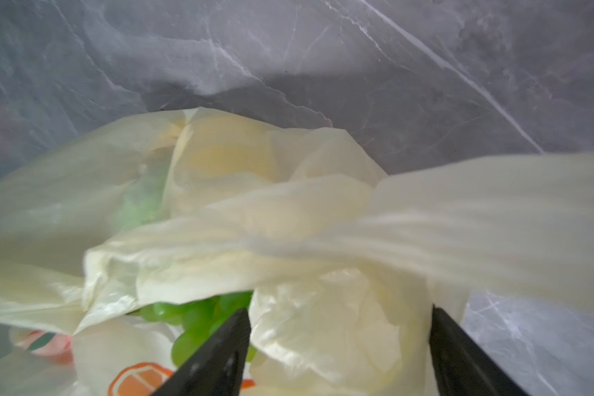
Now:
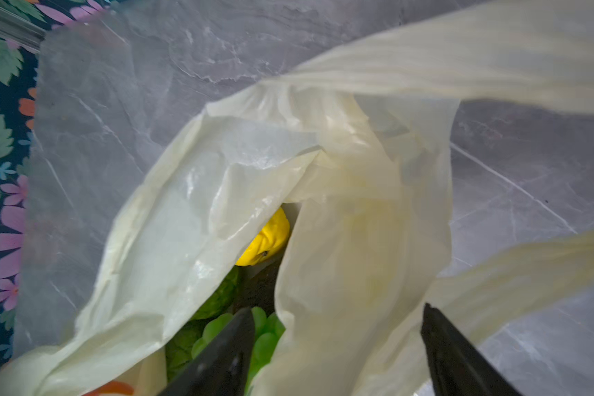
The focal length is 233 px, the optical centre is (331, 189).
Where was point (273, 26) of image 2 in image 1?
out of view
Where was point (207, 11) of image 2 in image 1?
out of view
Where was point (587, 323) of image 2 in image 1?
[579, 313]
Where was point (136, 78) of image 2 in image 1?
out of view
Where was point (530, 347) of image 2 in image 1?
[514, 326]
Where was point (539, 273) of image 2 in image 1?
[546, 257]
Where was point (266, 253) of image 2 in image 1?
moved
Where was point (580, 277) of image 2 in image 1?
[588, 268]
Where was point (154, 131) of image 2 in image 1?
[107, 8]
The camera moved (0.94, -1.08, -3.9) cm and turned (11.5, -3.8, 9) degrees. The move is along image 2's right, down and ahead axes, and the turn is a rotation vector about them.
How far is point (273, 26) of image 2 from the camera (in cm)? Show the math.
Match in image 1: out of view, so can't triangulate
Estimated depth: about 29.3 cm
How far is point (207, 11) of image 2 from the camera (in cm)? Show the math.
Match in image 1: out of view, so can't triangulate
Estimated depth: about 32.8 cm
